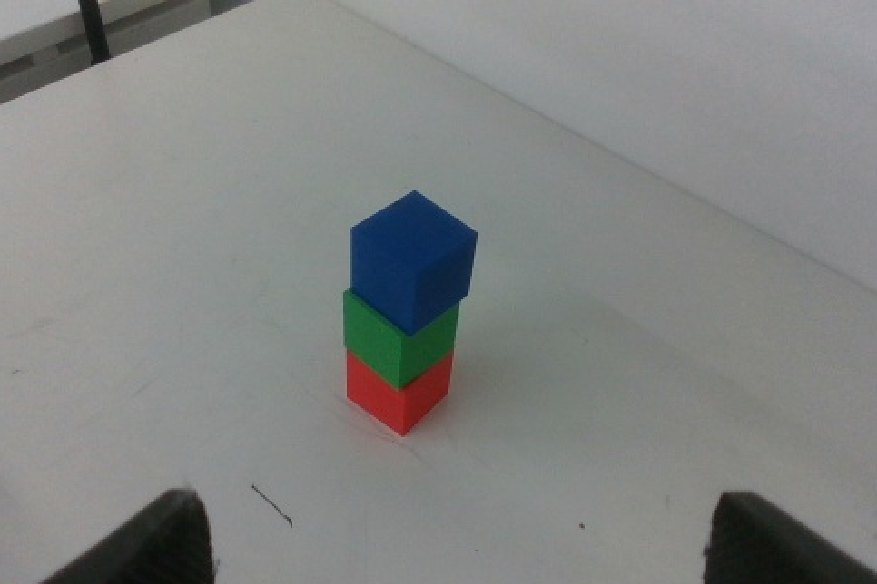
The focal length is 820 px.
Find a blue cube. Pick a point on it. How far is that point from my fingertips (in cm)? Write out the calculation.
Where the fingertips would meet: at (465, 543), depth ~ 11.9 cm
Blue cube: at (413, 245), depth ~ 43.5 cm
Ahead = object depth - fingertip depth = 43.5 - 11.9 = 31.6 cm
Right of the fingertips ~ -1.0 cm
Down from the fingertips ~ -7.3 cm
Straight-line distance = sqrt(ahead**2 + right**2 + down**2) = sqrt(31.6**2 + (-1.0)**2 + (-7.3)**2) = 32.4 cm
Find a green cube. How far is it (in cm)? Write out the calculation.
Position in the image: (396, 354)
Edges: (344, 335), (452, 349)
Apparent size = sqrt((452 - 344)**2 + (349 - 335)**2) = 109 px
True size ~ 6.9 cm
Distance = focal length * true size / apparent size = 820 * 6.9 / 109 = 51.9 cm
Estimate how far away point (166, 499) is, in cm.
10.9
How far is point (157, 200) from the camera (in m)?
0.671
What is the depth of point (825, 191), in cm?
65.2
